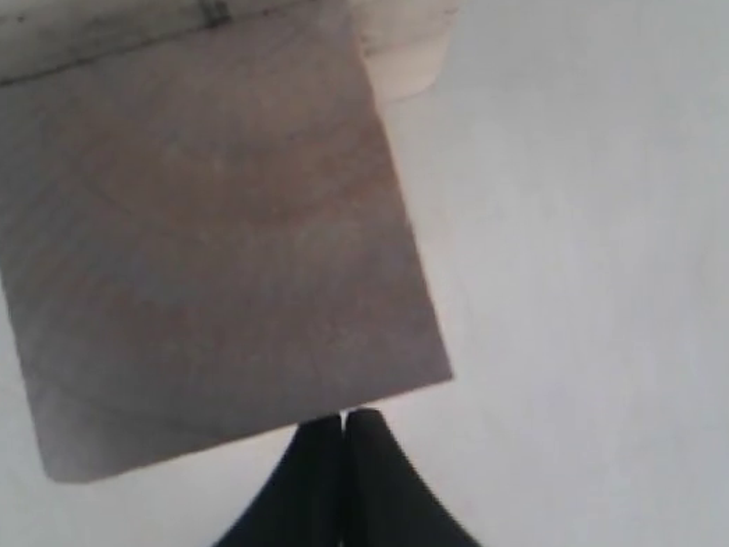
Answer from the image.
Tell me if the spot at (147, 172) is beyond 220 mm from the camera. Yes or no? no
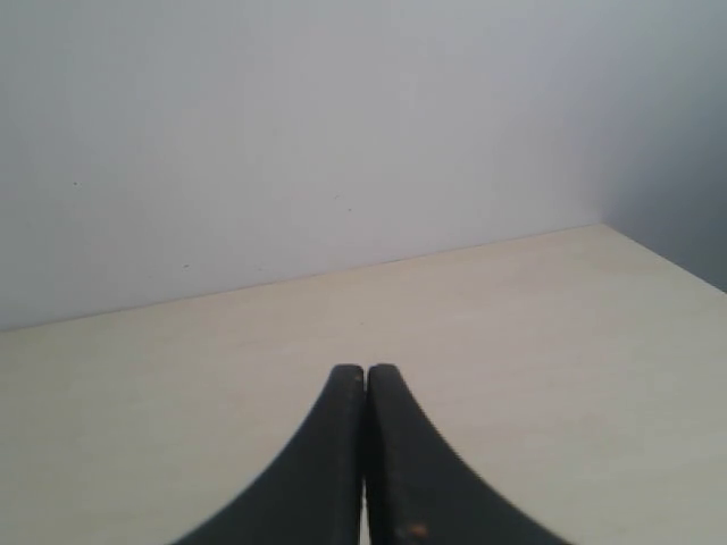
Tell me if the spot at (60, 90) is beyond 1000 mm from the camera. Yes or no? no
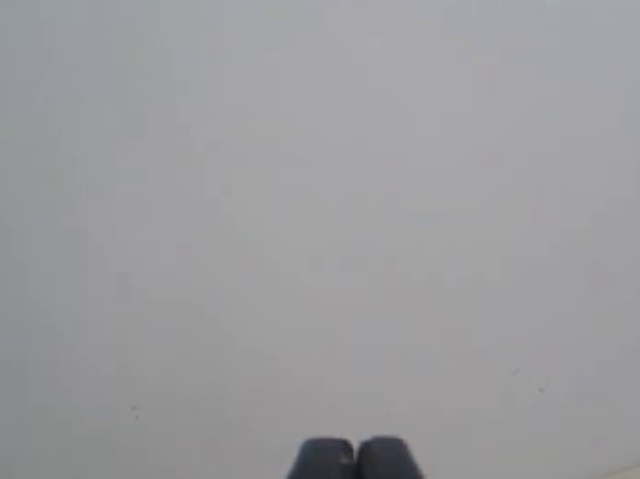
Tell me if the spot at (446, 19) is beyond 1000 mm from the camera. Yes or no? no
